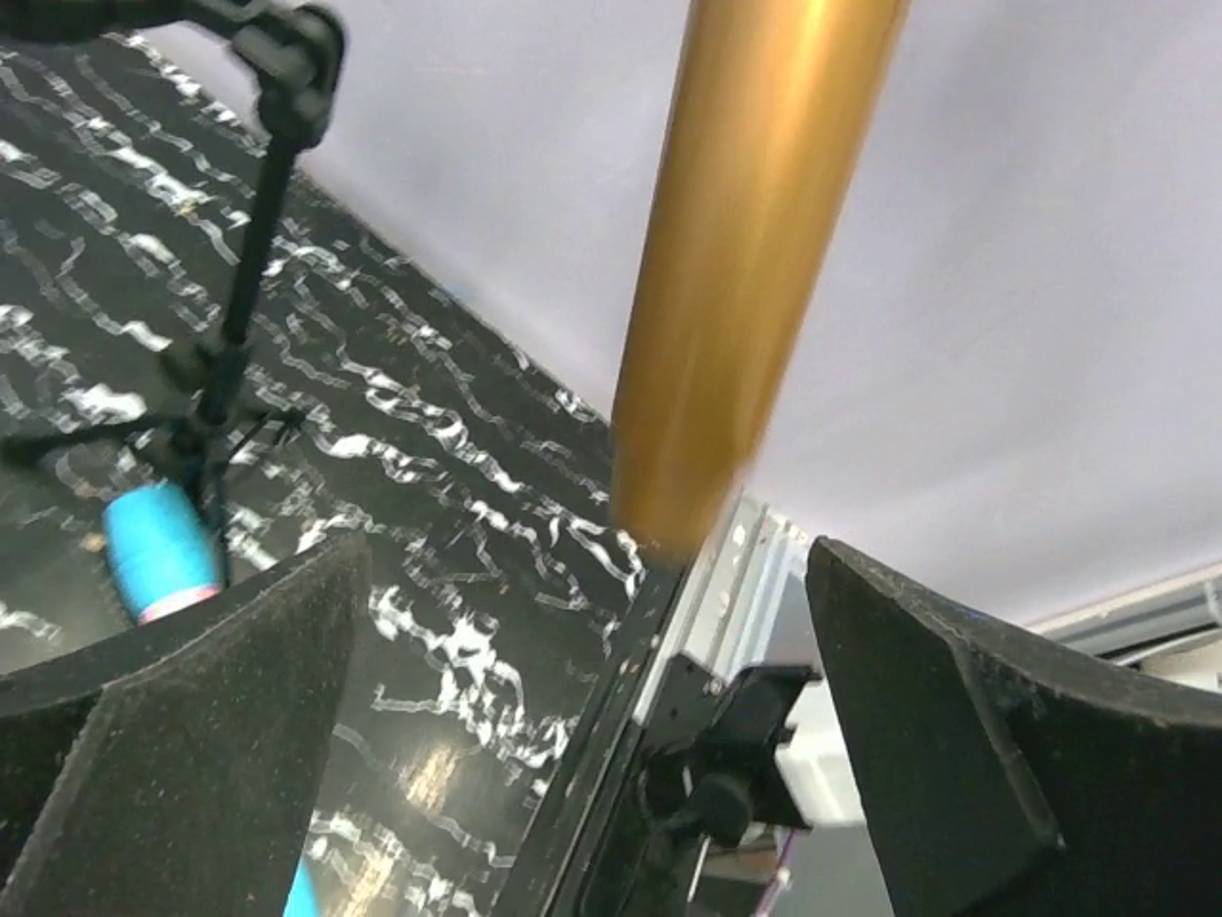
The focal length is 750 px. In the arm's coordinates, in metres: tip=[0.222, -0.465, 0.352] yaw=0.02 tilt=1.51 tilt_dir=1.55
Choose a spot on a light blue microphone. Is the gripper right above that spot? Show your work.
Light blue microphone: at (157, 545)
Going straight down, the gripper lands at: (587, 556)
Gap right in the picture ≈ -0.085 m
Gap up in the picture ≈ 0.114 m
Picture right, in the arm's axes = (cos(yaw), sin(yaw)) = (cos(0.02), sin(0.02)) = (1.000, 0.020)
Picture up, in the arm's axes = (-sin(yaw), cos(yaw)) = (-0.020, 1.000)
Move = gap right × picture right + gap up × picture up = -0.085 × (1.000, 0.020) + 0.114 × (-0.020, 1.000) = (-0.087, 0.112) m
New position = tip + move = (0.222, -0.465) + (-0.087, 0.112) = (0.135, -0.353) m
Distance to move = √((-0.087)² + 0.112²) = 0.142 m
Lined up (within 0.02 m)? 0.142 ≥ 0.02, so no
